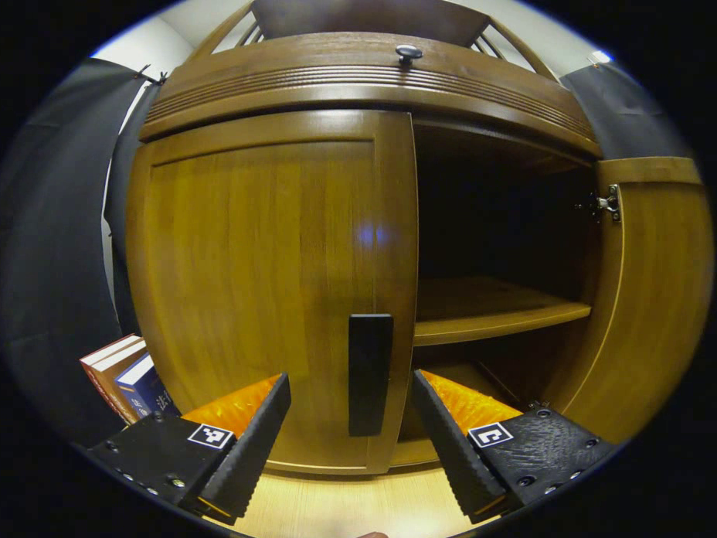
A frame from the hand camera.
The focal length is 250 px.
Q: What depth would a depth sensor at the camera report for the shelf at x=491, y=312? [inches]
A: Somewhere near 9.1 inches.
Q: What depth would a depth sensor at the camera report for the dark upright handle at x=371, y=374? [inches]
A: Somewhere near 7.5 inches.
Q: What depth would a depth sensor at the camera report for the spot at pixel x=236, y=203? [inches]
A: Somewhere near 6.6 inches.
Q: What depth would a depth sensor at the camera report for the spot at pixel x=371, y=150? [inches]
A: Somewhere near 6.5 inches.
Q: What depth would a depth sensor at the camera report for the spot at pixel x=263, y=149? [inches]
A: Somewhere near 6.2 inches.
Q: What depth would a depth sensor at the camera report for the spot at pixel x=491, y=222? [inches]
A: Somewhere near 18.3 inches.
